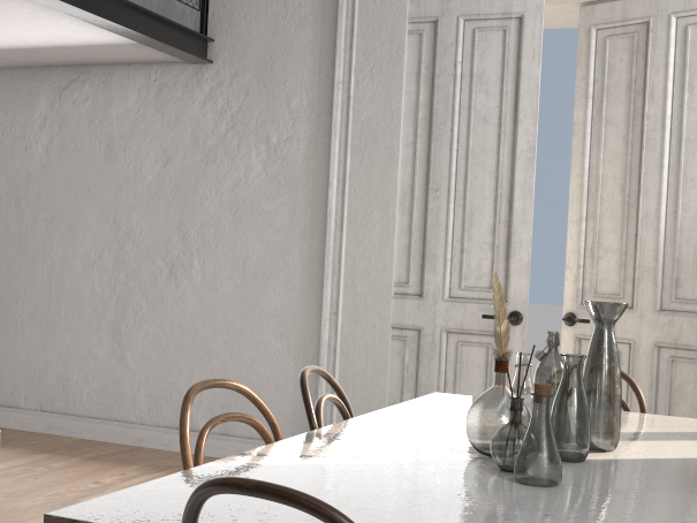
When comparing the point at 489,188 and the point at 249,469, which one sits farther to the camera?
the point at 489,188

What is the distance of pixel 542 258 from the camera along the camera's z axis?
4689 cm

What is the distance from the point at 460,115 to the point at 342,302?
128 centimetres

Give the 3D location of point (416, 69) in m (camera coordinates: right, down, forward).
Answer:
(0.39, -1.11, 5.94)

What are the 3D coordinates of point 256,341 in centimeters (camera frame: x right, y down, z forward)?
(-56, 49, 624)

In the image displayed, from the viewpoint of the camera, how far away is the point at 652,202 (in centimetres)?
559

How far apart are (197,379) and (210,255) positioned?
785 mm

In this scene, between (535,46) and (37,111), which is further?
(37,111)

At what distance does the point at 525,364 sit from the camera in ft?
9.49

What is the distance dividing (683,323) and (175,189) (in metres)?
3.16

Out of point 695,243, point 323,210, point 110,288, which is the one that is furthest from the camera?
point 110,288

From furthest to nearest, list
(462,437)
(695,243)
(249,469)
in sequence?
(695,243)
(462,437)
(249,469)

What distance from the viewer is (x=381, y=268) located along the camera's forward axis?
5.95 m

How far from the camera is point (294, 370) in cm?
614

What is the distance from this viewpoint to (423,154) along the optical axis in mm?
5910

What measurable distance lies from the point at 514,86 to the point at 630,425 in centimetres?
298

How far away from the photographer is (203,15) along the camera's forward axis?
248 inches

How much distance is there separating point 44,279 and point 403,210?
8.44ft

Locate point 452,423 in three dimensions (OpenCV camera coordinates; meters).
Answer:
(0.30, 0.47, 2.97)

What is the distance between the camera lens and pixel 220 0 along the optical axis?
21.0 feet

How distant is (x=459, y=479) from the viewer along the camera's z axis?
2166 mm

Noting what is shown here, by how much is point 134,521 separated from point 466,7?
4656mm

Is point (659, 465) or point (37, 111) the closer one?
point (659, 465)
